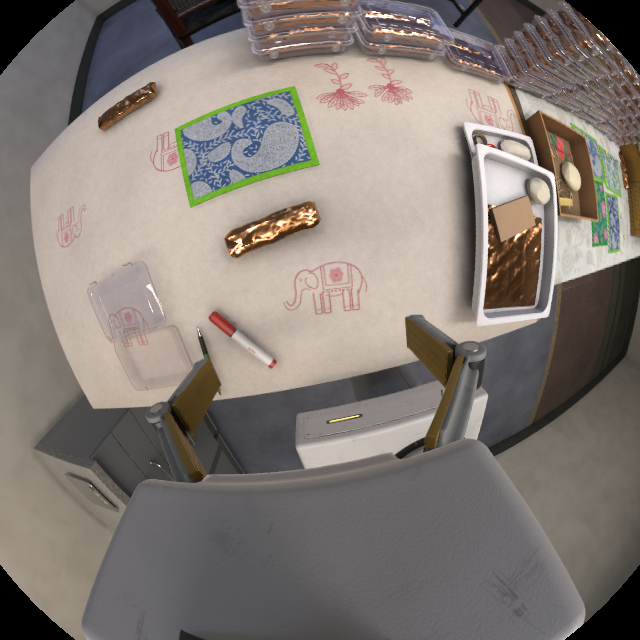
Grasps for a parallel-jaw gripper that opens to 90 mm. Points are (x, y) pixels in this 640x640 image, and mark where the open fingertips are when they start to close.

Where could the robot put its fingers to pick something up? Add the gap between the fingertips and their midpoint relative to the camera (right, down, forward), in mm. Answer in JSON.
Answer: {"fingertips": [[265, 209], [280, 248]], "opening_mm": 63, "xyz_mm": [-69, -133, 333]}

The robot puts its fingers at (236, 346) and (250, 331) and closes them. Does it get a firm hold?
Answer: Yes

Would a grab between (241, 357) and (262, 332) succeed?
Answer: Yes

